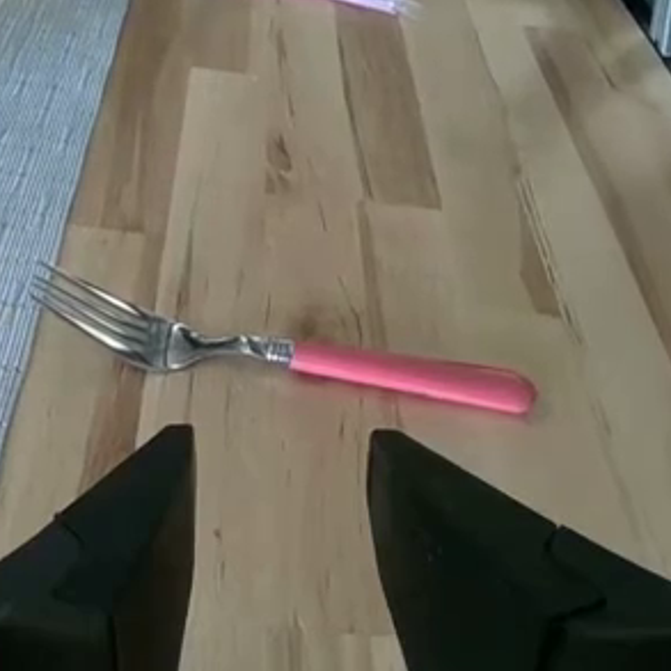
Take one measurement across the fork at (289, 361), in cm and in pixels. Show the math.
Real size ≈ 19.3 cm
Edges: (44, 306), (524, 414)
Apparent size = √((524 - 44)² + (414 - 306)²) = 492 px
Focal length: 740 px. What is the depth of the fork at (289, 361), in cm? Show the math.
Distance from the camera = focal length · real size / apparent size = 740 · 19.3 / 492 = 29.0 cm
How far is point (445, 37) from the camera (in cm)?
48.6
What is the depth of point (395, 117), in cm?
41.6
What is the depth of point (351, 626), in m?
0.226
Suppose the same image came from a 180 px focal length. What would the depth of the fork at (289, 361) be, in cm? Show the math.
Distance from the camera = focal length · real size / apparent size = 180 · 19.3 / 492 = 7.1 cm
